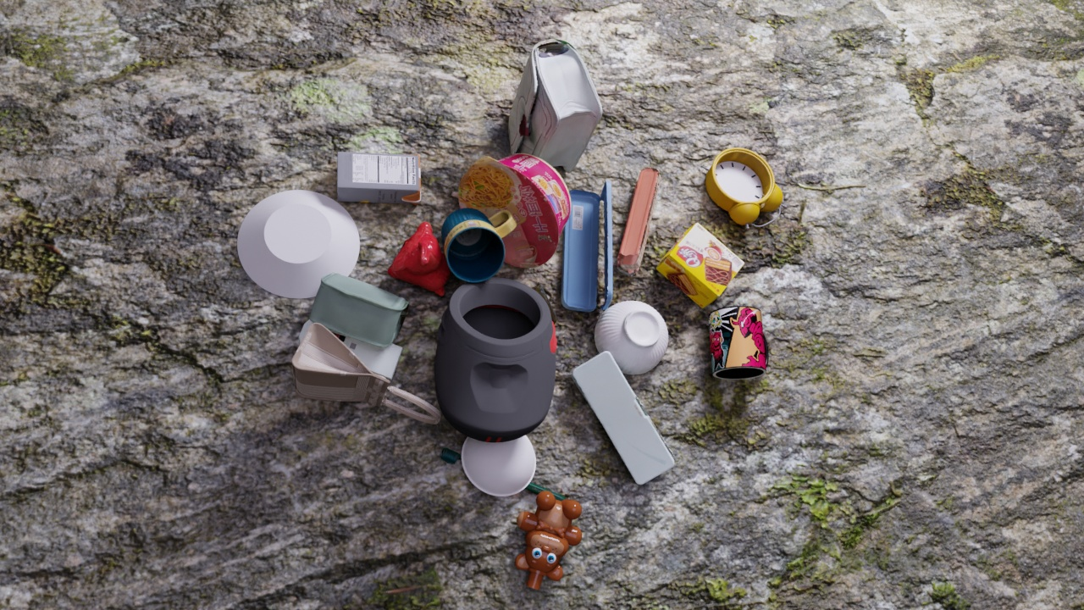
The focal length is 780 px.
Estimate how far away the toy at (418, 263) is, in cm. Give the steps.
Opposite edges: (429, 222), (406, 282)
Actual span ~ 9.3 cm
Span in pixels = sqrt((429 - 406)**2 + (282 - 222)**2) = 64 px
Depth = focal length * actual span / span in pixels = 780 * 9.3 / 64 = 113.3 cm
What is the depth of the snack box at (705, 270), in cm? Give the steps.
Opposite edges: (675, 244), (726, 288)
Actual span ~ 10.9 cm
Span in pixels = sqrt((726 - 675)**2 + (288 - 244)**2) = 67 px
Depth = focal length * actual span / span in pixels = 780 * 10.9 / 67 = 126.9 cm
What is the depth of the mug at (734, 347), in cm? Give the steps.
Opposite edges: (737, 306), (737, 378)
Actual span ~ 11.5 cm
Span in pixels = 378 - 306 = 72 px
Depth = focal length * actual span / span in pixels = 780 * 11.5 / 72 = 124.6 cm
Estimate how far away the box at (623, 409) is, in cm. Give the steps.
Opposite edges: (589, 359), (658, 475)
Actual span ~ 20.1 cm
Span in pixels = sqrt((658 - 589)**2 + (475 - 359)**2) = 135 px
Depth = focal length * actual span / span in pixels = 780 * 20.1 / 135 = 116.1 cm
